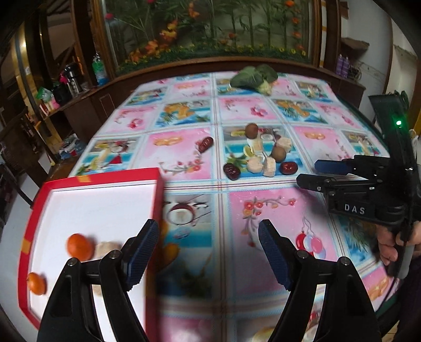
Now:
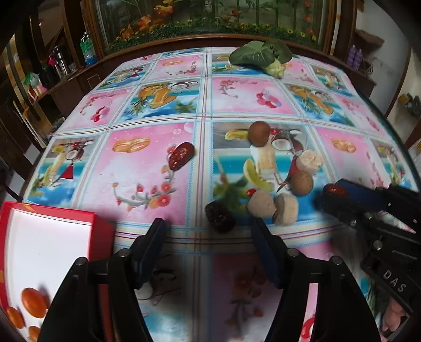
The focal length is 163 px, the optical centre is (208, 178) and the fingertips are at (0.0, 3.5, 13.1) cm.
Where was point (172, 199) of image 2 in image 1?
[202, 167]
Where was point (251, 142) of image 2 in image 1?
[247, 136]
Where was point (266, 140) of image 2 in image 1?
[256, 134]
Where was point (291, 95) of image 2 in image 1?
[276, 107]
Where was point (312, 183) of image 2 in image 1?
[285, 154]
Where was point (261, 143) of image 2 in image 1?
[253, 136]
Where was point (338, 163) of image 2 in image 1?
[308, 146]
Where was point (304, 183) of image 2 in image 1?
[280, 153]
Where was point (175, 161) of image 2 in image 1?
[202, 146]
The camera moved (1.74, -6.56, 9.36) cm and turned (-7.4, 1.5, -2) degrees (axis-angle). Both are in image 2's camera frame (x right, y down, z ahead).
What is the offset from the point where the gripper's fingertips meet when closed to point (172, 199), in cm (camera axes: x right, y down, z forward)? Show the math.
Match in image 1: (202, 167)
Lens distortion: small
Corrected for the turn = (202, 167) rotated by (7.4, -1.5, 2) degrees = (198, 145)
Disparity in y = 145 - 199 = -54 px
Pixels from centre = 145 - 178 = -33 px
Depth = (focal length * move down - pixels from centre * move ahead) / disparity = (163 * (-6.56) - (-33) * 9.36) / (-54) = (-1069.28 - (-308.88)) / (-54) = -760.4 / (-54) = 14.1 cm
Right of the camera = (x - centre x) * depth / focal length = (172 - 208) * 14.1 / 163 = -3.1 cm
Down from the camera = (y - centre y) * depth / focal length = (199 - 178) * 14.1 / 163 = 1.8 cm
From the fingertips = (right, down, depth) - fingertips = (-3.1, 1.8, 14.1) - (0.0, 3.5, 13.1) = (-3.1, -1.7, 1.0) cm
Between the fingers? maybe
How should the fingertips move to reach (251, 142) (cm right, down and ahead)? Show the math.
Match in image 1: (247, 136)
Lens distortion: small
Corrected for the turn = (247, 136) rotated by (7.4, -1.5, 2) degrees = (246, 114)
Disparity in y = 114 - 142 = -28 px
Pixels from centre = 114 - 178 = -64 px
Depth = (focal length * move down - pixels from centre * move ahead) / disparity = (163 * (-6.56) - (-64) * 9.36) / (-28) = (-1069.28 - (-599.04)) / (-28) = -470.24 / (-28) = 16.8 cm
Right of the camera ≈ 4.6 cm
Down from the camera ≈ -3.8 cm
From the fingertips = (right, down, depth) - fingertips = (4.6, -3.8, 16.8) - (0.0, 3.5, 13.1) = (4.6, -7.3, 3.7) cm
Between the fingers? no
